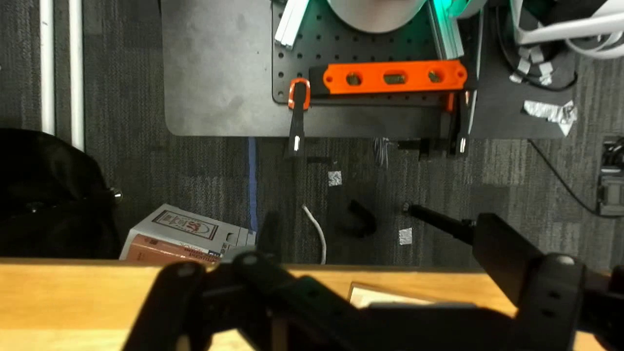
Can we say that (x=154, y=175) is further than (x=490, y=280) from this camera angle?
Yes

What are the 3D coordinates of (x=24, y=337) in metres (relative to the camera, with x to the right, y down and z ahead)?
(-0.298, 0.165, 0.369)

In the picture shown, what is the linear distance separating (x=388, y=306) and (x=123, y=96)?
4.195 feet

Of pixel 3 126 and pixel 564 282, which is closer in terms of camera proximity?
pixel 564 282

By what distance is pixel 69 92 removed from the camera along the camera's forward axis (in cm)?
113.1

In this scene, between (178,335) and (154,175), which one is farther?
(154,175)

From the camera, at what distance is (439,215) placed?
51.14 inches

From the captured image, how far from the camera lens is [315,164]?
1265 mm

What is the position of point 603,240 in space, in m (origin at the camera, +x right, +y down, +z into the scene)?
(1.180, 0.257, 1.458)

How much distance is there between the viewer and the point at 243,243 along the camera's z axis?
1.092m

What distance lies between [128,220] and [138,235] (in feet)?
1.139

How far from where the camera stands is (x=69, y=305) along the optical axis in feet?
1.213

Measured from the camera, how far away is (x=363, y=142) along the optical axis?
1.279 metres

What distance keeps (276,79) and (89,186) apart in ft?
2.984

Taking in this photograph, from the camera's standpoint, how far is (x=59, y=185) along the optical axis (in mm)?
1050

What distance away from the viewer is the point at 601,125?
140.6 centimetres

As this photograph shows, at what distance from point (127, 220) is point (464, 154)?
1.104m

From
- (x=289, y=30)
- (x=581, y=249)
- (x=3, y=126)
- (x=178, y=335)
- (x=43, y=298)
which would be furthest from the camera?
(x=581, y=249)

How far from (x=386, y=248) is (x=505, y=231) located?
1232 millimetres

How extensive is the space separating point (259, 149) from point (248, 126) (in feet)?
2.418

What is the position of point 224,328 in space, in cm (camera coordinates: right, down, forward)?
(-2.9, 4.9, 11.5)

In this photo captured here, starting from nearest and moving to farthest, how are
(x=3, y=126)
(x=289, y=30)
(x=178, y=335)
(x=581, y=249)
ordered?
(x=178, y=335) → (x=289, y=30) → (x=3, y=126) → (x=581, y=249)

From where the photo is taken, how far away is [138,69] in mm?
1156
